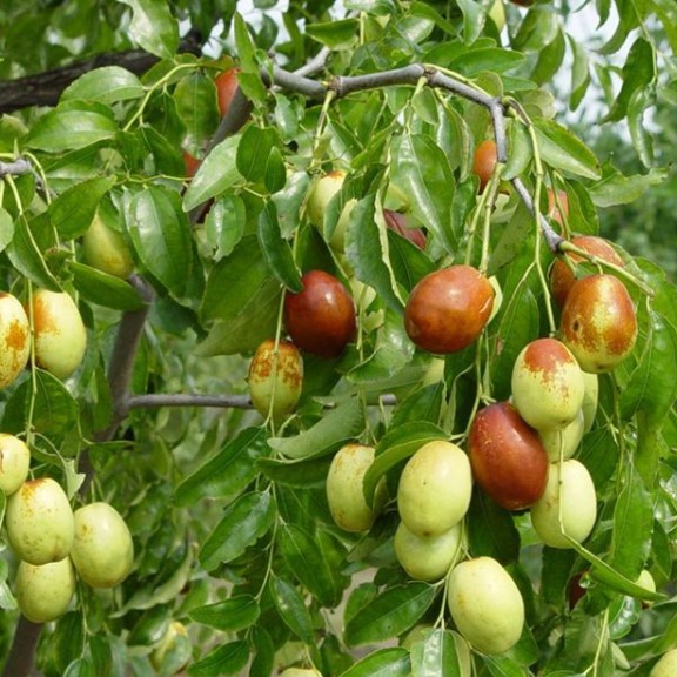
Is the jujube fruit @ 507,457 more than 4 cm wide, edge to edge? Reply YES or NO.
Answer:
NO
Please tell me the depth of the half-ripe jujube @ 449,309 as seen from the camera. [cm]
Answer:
Around 65 cm
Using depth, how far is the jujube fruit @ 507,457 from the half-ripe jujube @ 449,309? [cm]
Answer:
Around 5 cm
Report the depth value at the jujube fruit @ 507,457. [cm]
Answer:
Around 64 cm
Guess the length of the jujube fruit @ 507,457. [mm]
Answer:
Around 33 mm
